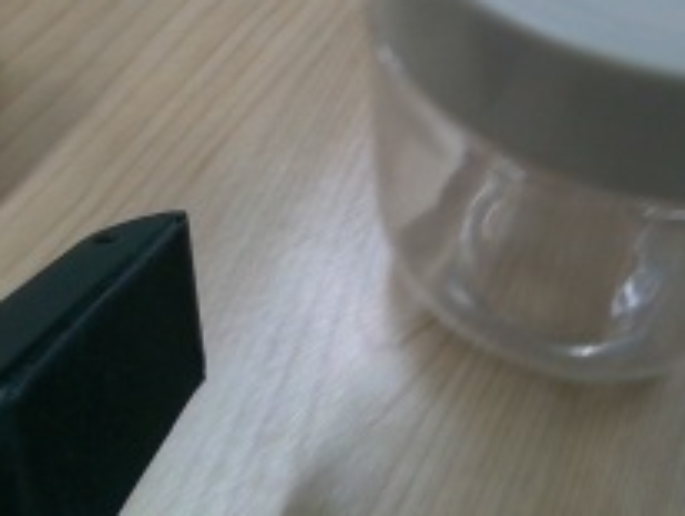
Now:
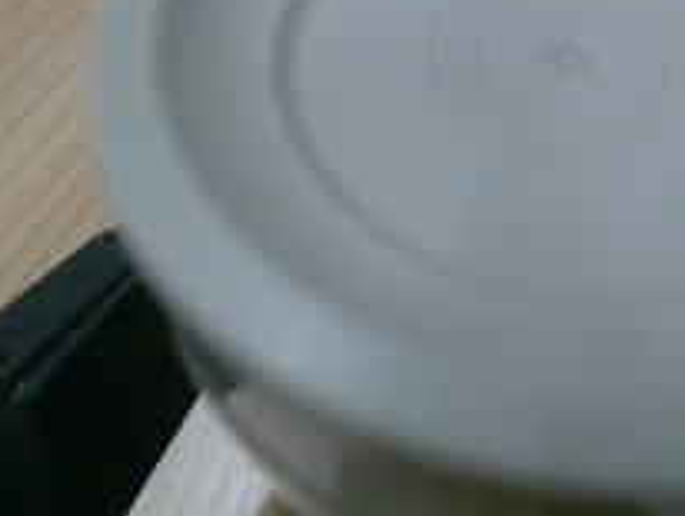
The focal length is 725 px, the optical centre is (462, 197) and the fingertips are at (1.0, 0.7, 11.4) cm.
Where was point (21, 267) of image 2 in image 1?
[167, 139]
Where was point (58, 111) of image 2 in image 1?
[187, 24]
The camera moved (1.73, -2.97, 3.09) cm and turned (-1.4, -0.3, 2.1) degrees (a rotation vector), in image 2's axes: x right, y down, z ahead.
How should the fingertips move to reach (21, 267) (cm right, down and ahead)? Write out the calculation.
In image 1: (167, 139)
Lens distortion: small
Corrected for the turn = (167, 139) rotated by (1.4, 0.3, -2.1) degrees = (169, 132)
Shift in x = 169 − 21 = 148 px
Pixels from centre = 169 − 462 = -293 px
Depth = (focal length × move right − pixels from centre × move ahead) / shift = (725 × 1.73 − (-293) × 3.09) / 148 = (1254.25 − (-905.37)) / 148 = 2159.62 / 148 = 14.6 cm
Right of the camera = (x − centre x) × depth / focal length = (21 − 462) × 14.6 / 725 = -8.9 cm
Down from the camera = (y − centre y) × depth / focal length = (267 − 197) × 14.6 / 725 = 1.4 cm
From the fingertips = (right, down, depth) − fingertips = (-8.9, 1.4, 14.6) − (1.0, 0.7, 11.4) = (-9.9, 0.7, 3.2) cm
Between the fingers? no
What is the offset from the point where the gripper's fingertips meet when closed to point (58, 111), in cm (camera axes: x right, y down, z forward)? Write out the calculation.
In image 1: (187, 24)
Lens distortion: small
Corrected for the turn = (187, 24) rotated by (1.4, 0.3, -2.1) degrees = (183, 16)
Shift in x = 183 − 58 = 125 px
Pixels from centre = 183 − 462 = -279 px
Depth = (focal length × move right − pixels from centre × move ahead) / shift = (725 × 1.73 − (-279) × 3.09) / 125 = (1254.25 − (-862.11)) / 125 = 2116.36 / 125 = 16.9 cm
Right of the camera = (x − centre x) × depth / focal length = (58 − 462) × 16.9 / 725 = -9.4 cm
Down from the camera = (y − centre y) × depth / focal length = (111 − 197) × 16.9 / 725 = -2.0 cm
From the fingertips = (right, down, depth) − fingertips = (-9.4, -2.0, 16.9) − (1.0, 0.7, 11.4) = (-10.4, -2.7, 5.5) cm
Between the fingers? no
